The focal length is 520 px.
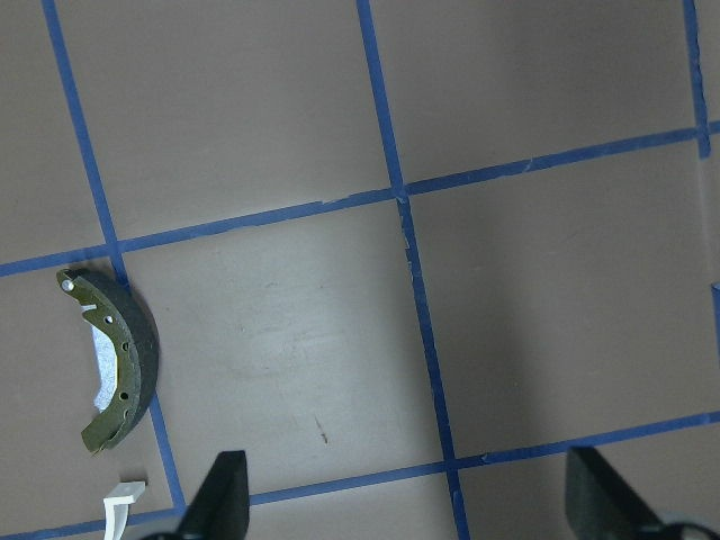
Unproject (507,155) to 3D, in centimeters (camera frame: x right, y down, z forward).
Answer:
(11.5, -9.2, 41.4)

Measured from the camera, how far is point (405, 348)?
0.438m

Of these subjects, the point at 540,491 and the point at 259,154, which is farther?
the point at 540,491

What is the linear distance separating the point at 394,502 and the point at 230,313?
0.717 feet

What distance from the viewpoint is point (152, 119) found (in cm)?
41.5

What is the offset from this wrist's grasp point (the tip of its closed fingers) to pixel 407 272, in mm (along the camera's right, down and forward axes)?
(24, -57, 269)

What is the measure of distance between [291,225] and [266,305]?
70 millimetres

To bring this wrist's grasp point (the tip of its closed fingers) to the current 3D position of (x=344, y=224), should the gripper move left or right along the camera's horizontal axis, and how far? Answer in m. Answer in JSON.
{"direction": "left", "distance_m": 0.027}

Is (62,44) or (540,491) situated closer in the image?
(62,44)

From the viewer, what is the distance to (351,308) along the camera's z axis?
434 mm

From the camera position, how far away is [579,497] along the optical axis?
0.136 meters

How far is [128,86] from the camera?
0.411m

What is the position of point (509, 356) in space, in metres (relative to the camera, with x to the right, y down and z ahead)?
(0.122, 0.070, 0.438)

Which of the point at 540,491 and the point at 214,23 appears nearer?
the point at 214,23

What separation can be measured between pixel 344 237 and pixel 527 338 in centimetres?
17.3

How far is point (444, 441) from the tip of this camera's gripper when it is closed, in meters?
0.308

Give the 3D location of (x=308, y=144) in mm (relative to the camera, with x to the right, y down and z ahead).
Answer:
(-43, -102, 415)

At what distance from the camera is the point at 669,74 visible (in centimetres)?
40.4

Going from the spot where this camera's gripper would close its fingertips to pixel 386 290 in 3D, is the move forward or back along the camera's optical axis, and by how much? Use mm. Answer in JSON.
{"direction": "forward", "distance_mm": 271}

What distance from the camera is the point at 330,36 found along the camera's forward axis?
404mm

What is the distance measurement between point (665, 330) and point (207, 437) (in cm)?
39.8

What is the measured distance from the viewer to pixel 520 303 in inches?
16.97

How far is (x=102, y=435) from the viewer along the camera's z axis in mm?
433

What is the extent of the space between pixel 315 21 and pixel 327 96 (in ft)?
0.184

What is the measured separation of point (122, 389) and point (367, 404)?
7.99 inches
